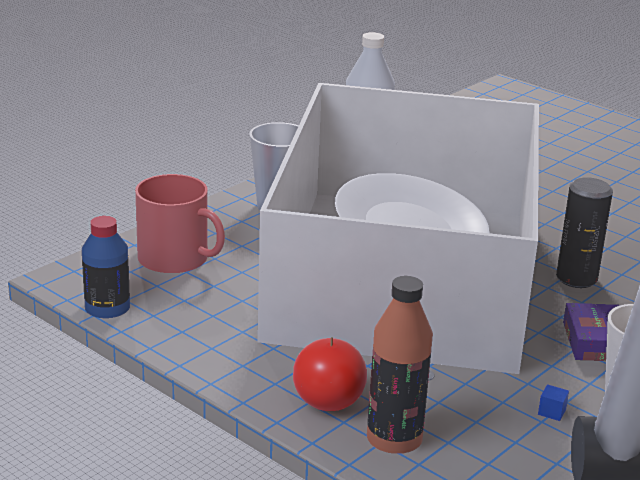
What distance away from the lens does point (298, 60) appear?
4183mm

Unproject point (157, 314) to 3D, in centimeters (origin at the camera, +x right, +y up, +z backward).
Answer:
(-19.3, -8.9, -146.6)

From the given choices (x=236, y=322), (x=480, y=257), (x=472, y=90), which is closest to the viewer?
(x=480, y=257)

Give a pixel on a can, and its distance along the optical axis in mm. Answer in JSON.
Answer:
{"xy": [584, 232], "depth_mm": 1520}

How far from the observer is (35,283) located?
1.518 m

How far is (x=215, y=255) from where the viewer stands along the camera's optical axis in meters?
1.547

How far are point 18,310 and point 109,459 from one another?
0.576 m

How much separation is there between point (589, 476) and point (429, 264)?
384 millimetres

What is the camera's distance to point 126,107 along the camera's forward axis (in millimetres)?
3754

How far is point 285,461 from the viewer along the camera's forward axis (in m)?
1.262

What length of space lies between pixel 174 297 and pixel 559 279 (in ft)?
1.601

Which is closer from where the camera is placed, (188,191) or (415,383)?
(415,383)

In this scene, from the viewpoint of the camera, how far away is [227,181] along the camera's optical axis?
332.3cm

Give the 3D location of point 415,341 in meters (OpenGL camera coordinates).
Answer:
(0.092, -0.098, -1.191)

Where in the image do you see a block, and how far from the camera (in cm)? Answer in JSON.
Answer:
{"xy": [553, 402], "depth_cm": 130.3}

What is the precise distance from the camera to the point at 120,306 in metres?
1.454

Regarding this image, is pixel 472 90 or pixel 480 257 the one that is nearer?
pixel 480 257

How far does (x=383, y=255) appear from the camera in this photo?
134.2 cm

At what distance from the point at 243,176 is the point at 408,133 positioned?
5.543 ft
